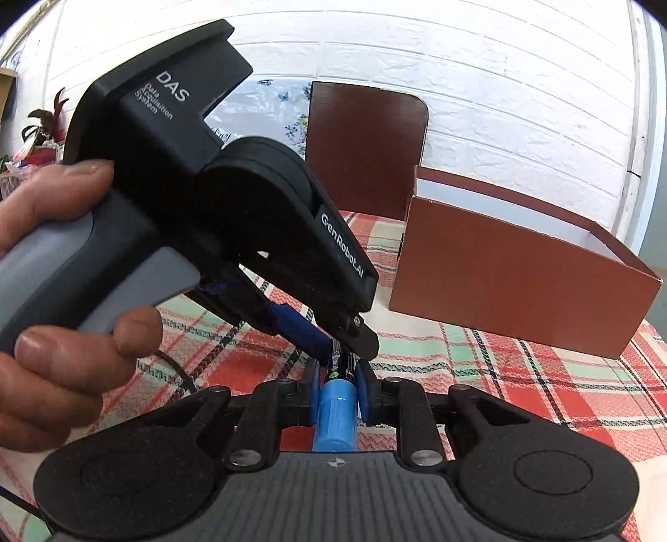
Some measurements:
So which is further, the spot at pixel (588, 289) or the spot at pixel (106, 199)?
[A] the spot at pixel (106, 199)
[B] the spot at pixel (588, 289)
[B]
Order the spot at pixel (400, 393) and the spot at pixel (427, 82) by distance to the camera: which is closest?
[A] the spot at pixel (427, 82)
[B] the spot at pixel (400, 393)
[B]
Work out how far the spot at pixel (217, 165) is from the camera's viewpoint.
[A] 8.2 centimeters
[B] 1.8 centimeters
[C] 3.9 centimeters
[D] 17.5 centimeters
[A]
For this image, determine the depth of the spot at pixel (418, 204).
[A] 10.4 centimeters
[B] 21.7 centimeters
[B]
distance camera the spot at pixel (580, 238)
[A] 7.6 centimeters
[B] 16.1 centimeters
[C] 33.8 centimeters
[C]
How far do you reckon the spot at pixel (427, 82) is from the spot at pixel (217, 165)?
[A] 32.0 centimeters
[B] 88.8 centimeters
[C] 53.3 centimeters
[C]
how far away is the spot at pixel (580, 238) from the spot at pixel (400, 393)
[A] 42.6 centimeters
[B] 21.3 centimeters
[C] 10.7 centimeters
[A]
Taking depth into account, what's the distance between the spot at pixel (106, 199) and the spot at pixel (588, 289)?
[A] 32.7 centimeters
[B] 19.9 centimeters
[A]
